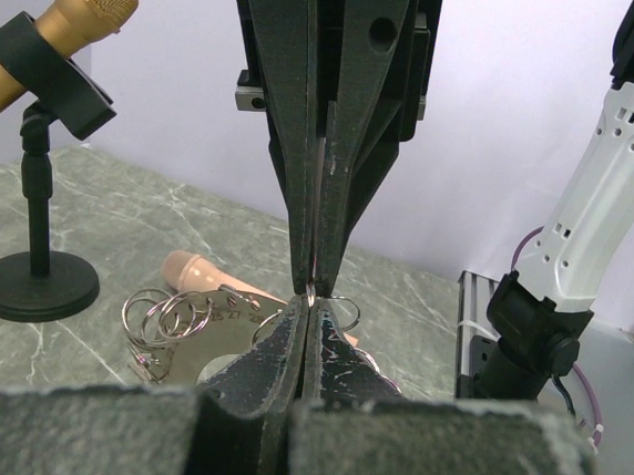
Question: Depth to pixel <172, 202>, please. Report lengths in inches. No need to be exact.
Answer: 30 in

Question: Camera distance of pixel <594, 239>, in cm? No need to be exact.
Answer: 40 cm

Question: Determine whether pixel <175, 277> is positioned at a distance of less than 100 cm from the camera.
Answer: yes

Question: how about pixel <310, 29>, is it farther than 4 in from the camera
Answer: yes

